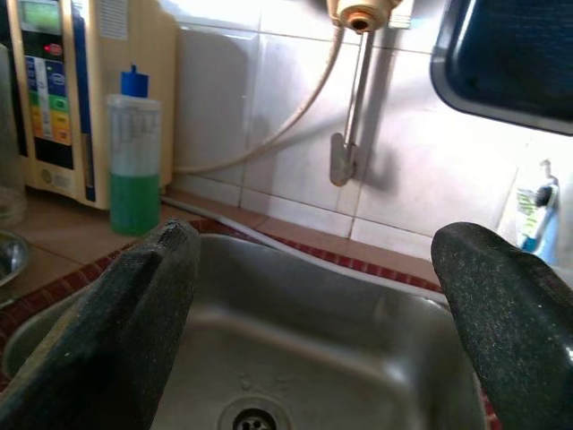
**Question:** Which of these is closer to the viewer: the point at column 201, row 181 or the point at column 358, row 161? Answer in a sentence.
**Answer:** In this photo, of the point at column 201, row 181 and the point at column 358, row 161, the one closer to the camera is the point at column 358, row 161.

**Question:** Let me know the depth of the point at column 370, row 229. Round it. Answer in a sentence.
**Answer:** The photo places the point at column 370, row 229 at a depth of 0.54 metres.

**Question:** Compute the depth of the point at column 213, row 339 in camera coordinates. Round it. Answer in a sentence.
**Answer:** The point at column 213, row 339 appears at a camera distance of 0.51 metres.

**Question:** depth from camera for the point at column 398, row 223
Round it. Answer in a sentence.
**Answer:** Looking through the camera, the point at column 398, row 223 is about 0.52 metres away.

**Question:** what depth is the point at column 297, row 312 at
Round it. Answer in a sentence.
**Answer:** From the viewpoint of this photo, the point at column 297, row 312 is 0.51 metres away.

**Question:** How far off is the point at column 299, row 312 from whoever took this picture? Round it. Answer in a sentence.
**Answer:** Measured from the camera, the point at column 299, row 312 is 0.51 metres away.

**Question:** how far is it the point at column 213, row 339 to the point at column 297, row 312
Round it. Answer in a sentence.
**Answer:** Between the point at column 213, row 339 and the point at column 297, row 312, the distance is 0.13 metres.

